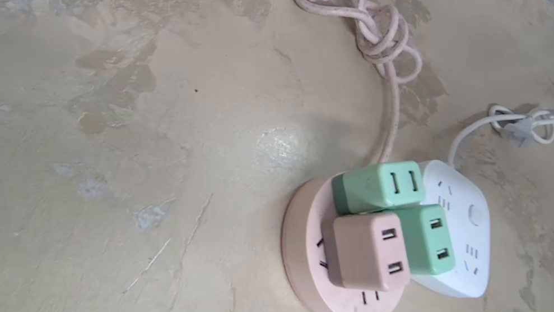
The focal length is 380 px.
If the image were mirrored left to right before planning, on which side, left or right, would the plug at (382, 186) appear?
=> left
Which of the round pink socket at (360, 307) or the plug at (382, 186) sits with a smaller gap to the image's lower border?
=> the round pink socket
